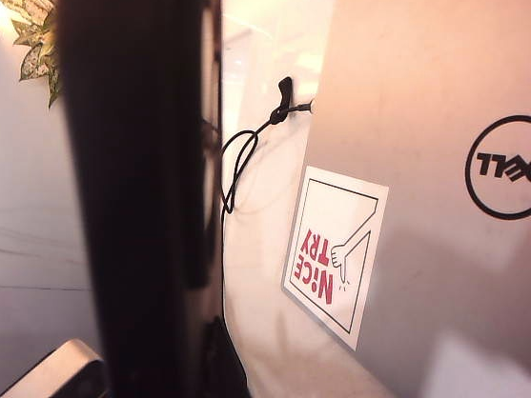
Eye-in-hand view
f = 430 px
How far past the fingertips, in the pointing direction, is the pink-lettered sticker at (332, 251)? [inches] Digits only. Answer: 5.5
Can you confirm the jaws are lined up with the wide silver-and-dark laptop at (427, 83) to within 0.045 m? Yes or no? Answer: No.
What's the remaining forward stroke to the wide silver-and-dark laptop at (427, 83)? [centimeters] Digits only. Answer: 14.1
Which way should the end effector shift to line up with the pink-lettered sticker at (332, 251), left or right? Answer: right
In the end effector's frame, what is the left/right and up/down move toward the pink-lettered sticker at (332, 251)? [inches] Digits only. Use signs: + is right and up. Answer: (2.7, -4.0)
